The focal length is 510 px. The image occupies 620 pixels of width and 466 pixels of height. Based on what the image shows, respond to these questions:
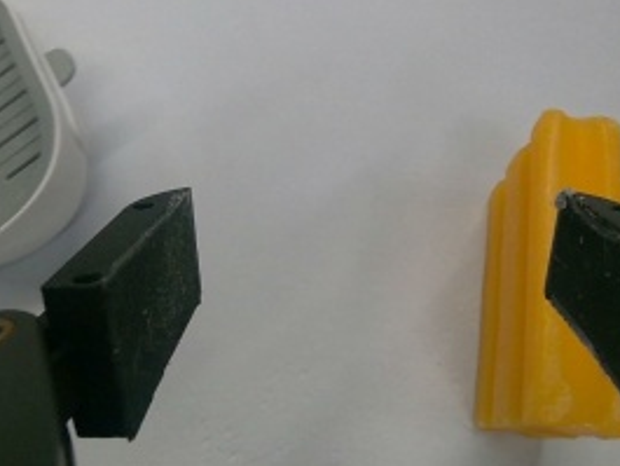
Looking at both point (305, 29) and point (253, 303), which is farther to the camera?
point (305, 29)

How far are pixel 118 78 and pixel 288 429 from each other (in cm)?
19.9

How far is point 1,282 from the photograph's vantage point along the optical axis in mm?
232

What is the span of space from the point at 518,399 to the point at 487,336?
1.95 inches

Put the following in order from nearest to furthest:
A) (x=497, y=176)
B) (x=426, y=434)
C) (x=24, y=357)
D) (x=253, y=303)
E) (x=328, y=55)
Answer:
(x=24, y=357)
(x=426, y=434)
(x=253, y=303)
(x=497, y=176)
(x=328, y=55)

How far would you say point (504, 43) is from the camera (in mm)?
273

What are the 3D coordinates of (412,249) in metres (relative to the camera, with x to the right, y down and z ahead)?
(0.047, 0.007, 0.229)

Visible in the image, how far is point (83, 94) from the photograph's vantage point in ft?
0.888

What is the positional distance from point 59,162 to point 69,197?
0.019m

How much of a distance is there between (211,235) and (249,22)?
13.1 centimetres

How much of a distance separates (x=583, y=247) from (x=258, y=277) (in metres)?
0.155

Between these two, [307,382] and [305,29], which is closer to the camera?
[307,382]

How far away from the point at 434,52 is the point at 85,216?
19.8cm

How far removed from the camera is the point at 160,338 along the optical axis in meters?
0.090

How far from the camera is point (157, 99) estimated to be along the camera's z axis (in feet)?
0.877

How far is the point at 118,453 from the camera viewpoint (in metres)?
0.200

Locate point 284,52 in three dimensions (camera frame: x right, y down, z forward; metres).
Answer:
(-0.014, -0.098, 0.277)

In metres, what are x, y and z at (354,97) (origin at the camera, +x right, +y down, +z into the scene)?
(0.024, -0.071, 0.264)

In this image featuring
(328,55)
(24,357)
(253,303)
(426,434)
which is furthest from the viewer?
(328,55)

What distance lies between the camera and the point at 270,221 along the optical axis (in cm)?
23.7

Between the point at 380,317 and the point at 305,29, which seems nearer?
the point at 380,317

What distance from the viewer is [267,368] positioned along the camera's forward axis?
0.690ft

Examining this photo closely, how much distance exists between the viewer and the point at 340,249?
0.230 meters
